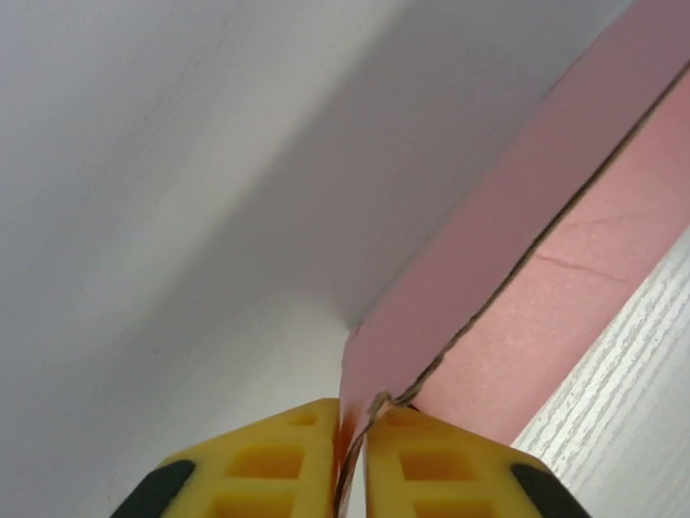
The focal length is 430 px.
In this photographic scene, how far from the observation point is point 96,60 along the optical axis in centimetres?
22.6

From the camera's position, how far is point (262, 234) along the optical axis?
20.9 cm

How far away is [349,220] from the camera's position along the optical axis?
0.207 metres

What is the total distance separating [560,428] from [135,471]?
19.9 cm

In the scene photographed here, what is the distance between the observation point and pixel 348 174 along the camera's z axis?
0.687ft

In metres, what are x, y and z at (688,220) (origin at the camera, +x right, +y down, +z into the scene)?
(0.154, -0.017, 0.190)

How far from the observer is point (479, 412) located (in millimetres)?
188

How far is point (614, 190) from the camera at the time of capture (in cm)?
18.6

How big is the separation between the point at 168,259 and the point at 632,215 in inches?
8.53

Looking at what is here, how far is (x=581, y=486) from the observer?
0.187m

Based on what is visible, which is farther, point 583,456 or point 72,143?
point 72,143

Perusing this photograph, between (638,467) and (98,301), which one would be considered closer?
(638,467)

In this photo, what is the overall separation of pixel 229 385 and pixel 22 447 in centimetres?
10.9

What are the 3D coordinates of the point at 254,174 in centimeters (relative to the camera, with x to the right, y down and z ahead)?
(-4.5, -4.2, 21.3)

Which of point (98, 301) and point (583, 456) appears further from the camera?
point (98, 301)

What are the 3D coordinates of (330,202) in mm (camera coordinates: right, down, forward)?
(-7, -27, 209)

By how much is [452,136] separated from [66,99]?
0.665 ft

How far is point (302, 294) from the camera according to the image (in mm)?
205

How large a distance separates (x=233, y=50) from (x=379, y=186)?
0.344 feet

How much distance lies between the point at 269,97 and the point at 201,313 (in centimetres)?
11.3

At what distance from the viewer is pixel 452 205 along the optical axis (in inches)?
8.03
